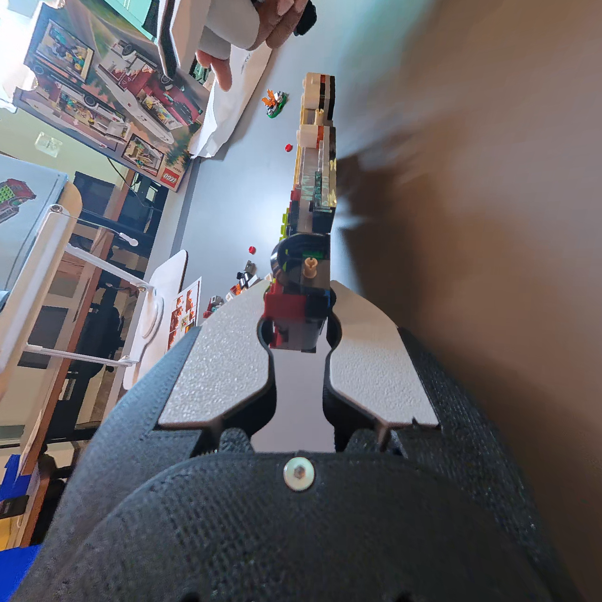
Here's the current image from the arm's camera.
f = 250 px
<question>depth from camera for the printed toy box at (107, 97)
Give it in mm. Roughly is fine. Number only.</question>
<answer>460</answer>
<question>depth from camera for the point at (576, 230)
Give it in mm. Roughly is fine. Number only.</question>
<answer>100</answer>
<question>depth from camera for the sticker sheet at (184, 312)
Give it in mm. Roughly is fine. Number only.</question>
<answer>350</answer>
<question>depth from camera for the point at (191, 154)
Give it in mm. Roughly is fine. Number only.</question>
<answer>563</answer>
